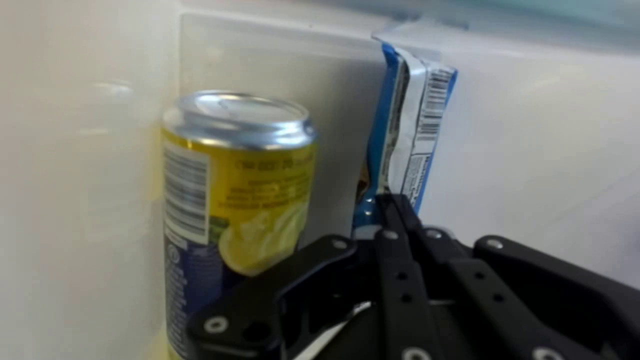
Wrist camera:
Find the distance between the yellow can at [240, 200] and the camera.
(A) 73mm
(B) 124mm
(B)
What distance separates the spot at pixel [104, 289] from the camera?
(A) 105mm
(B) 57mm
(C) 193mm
(C)
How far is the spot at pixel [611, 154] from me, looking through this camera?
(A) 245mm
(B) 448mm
(A)
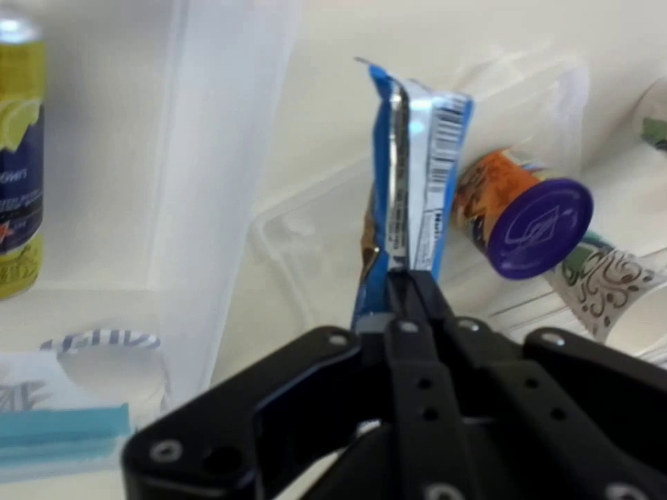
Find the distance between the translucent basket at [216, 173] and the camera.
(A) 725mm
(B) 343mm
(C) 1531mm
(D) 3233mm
(B)
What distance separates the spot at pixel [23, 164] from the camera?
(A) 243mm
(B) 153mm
(A)
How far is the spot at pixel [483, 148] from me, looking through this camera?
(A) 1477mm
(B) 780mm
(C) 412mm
(C)
